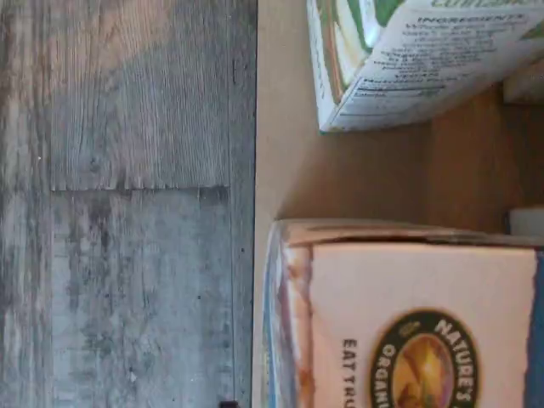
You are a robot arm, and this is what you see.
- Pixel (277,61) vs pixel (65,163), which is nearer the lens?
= pixel (277,61)
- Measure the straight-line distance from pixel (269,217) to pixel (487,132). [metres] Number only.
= 0.134
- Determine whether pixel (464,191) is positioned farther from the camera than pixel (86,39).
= No.
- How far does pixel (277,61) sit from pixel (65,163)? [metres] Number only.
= 0.184
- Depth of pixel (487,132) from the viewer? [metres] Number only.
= 0.296
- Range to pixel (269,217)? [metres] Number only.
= 0.298
